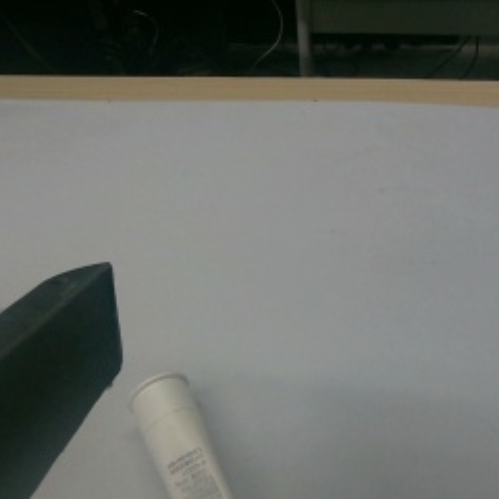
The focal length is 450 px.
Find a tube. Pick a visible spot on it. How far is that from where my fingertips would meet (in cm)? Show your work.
Where the fingertips would meet: at (330, 275), depth ≈ 11.2 cm
Tube: at (175, 437), depth ≈ 17.1 cm
Ahead = object depth - fingertip depth = 17.1 - 11.2 = 5.9 cm
Right of the fingertips ≈ -5.4 cm
Down from the fingertips ≈ 6.5 cm
Distance = √(ahead² + right² + down²) = √(5.9² + (-5.4)² + 6.5²) = 10.3 cm
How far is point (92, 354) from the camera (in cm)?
8.0
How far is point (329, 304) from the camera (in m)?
0.240
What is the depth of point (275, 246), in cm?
27.4
